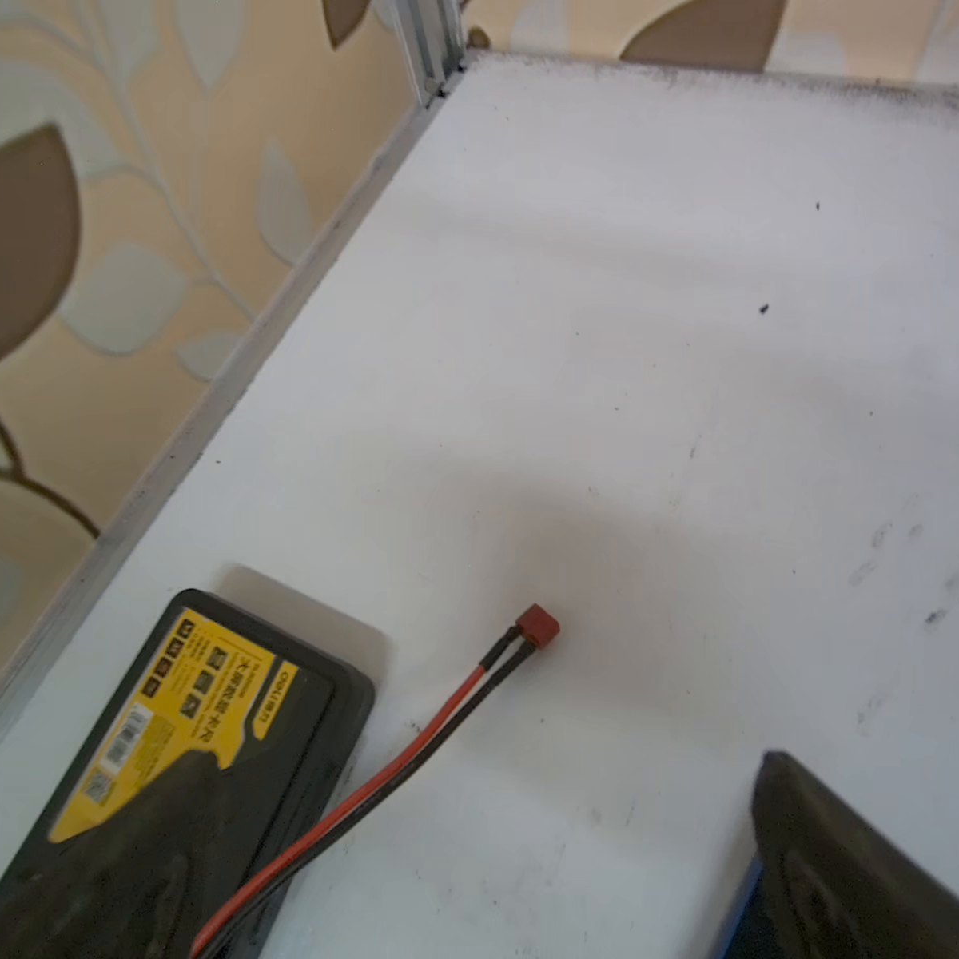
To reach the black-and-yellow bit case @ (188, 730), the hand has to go left.
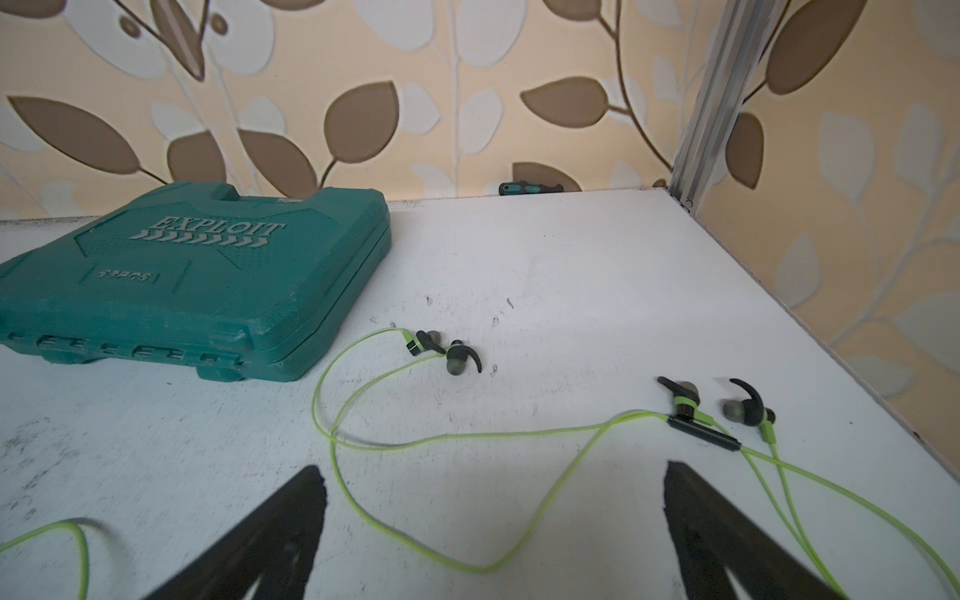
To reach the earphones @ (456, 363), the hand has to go left.
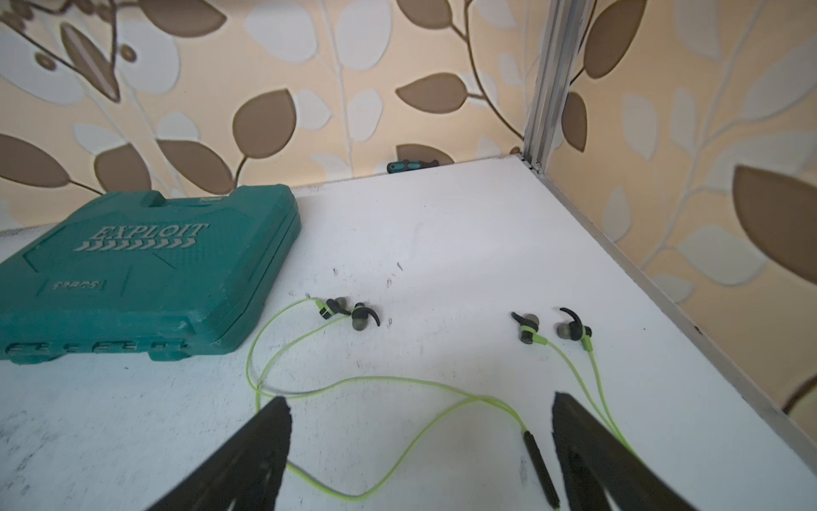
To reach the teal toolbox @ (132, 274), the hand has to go left.
